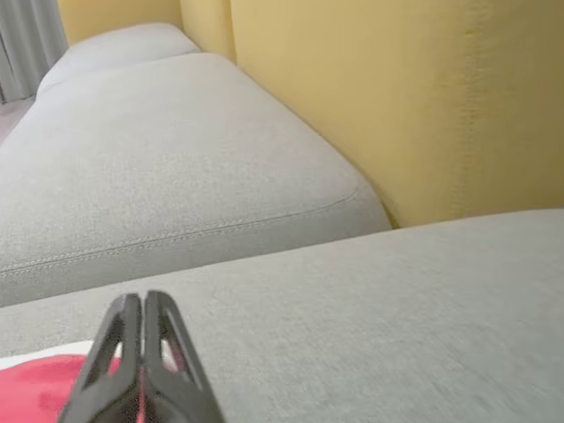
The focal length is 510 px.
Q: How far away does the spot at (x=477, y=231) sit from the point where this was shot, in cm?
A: 42.1
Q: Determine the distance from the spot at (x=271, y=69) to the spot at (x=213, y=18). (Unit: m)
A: 0.624
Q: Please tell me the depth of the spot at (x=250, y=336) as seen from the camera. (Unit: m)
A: 0.291
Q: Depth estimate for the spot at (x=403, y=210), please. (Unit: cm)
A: 60.8
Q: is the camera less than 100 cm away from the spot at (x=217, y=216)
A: Yes.
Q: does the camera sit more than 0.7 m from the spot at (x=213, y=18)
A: Yes.
